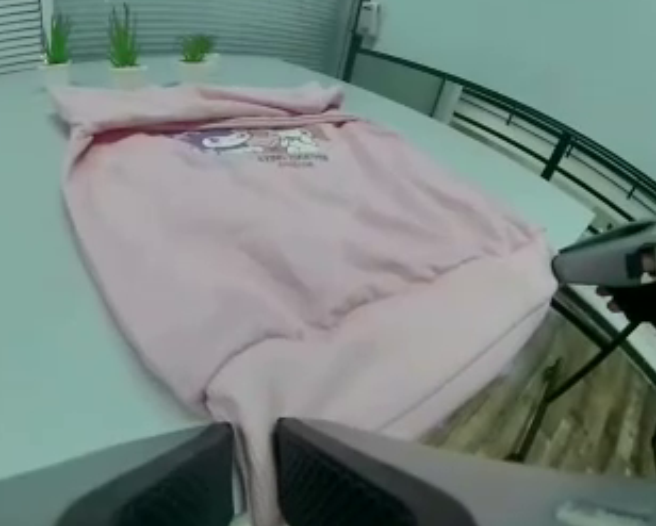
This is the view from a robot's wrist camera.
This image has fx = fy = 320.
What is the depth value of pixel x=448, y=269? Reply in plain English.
From where the picture was taken, pixel x=448, y=269 is about 8.3 in away.
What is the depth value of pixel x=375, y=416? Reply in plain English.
From where the picture was taken, pixel x=375, y=416 is about 5.2 in away.
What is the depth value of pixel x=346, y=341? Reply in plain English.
From where the picture was taken, pixel x=346, y=341 is about 5.8 in away.
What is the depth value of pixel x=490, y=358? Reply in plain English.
From where the picture was taken, pixel x=490, y=358 is about 6.8 in away.
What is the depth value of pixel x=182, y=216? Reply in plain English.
From where the picture was taken, pixel x=182, y=216 is about 7.3 in away.
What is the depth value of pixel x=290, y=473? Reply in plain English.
From where the picture was taken, pixel x=290, y=473 is about 3.9 in away.
